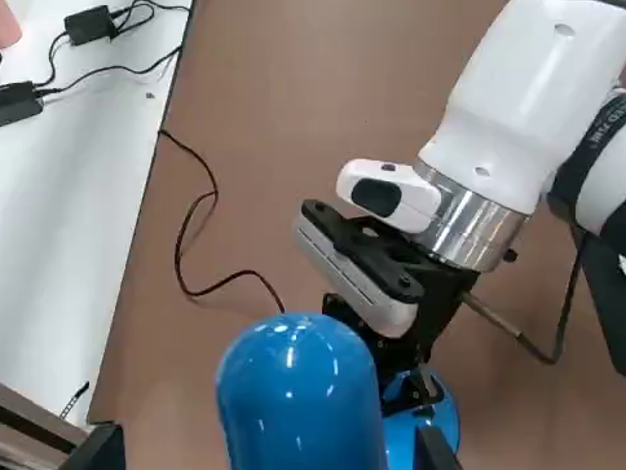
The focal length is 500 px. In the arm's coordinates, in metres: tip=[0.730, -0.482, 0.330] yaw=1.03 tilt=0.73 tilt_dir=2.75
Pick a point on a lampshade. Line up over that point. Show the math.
Lampshade: at (302, 446)
Spot straight below the gripper: (272, 434)
Error right in the picture ≈ 0.010 m
Error up in the picture ≈ -0.005 m
Picture right, in the arm's axes = (cos(yaw), sin(yaw)) = (cos(1.03), sin(1.03)) = (0.515, 0.857)
Picture up, in the arm's axes = (-sin(yaw), cos(yaw)) = (-0.857, 0.515)
Move = error right × picture right + error up × picture up = 0.010 × (0.515, 0.857) + (-0.005) × (-0.857, 0.515) = (0.009, 0.006) m
New position = tip + move = (0.730, -0.482) + (0.009, 0.006) = (0.739, -0.476) m
Length of the move = √(0.009² + 0.006²) = 0.011 m
Lined up before moving (within 0.02 m)? 0.011 < 0.02, so yes
